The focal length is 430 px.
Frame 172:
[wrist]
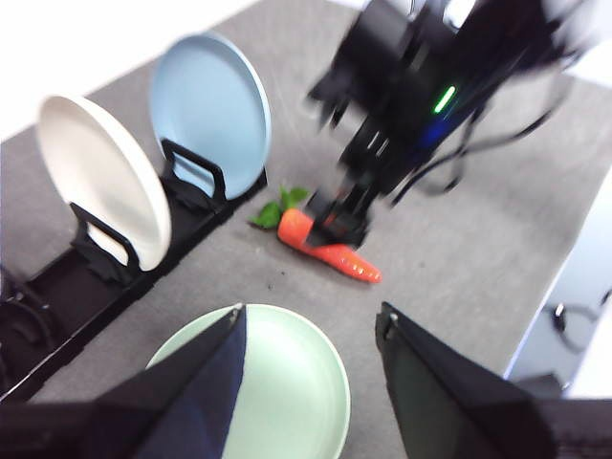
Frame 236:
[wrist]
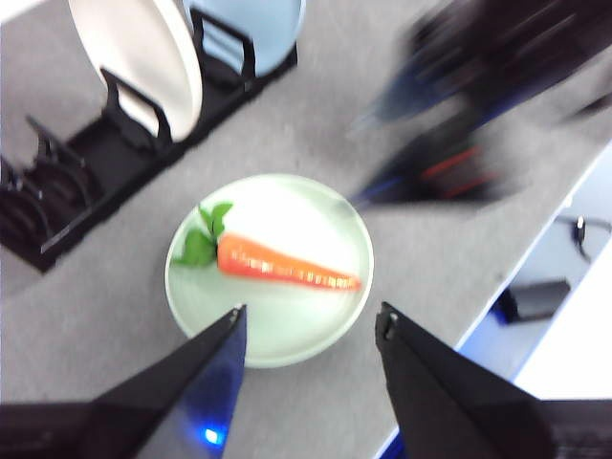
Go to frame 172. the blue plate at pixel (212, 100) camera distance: 548 mm
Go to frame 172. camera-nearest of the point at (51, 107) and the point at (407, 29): the point at (407, 29)
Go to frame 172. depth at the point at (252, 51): 853 mm
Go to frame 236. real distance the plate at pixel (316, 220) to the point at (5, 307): 324 mm
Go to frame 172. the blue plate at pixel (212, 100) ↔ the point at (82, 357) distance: 331 mm
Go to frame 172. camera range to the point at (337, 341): 463 mm
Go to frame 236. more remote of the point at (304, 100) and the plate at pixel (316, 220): the point at (304, 100)
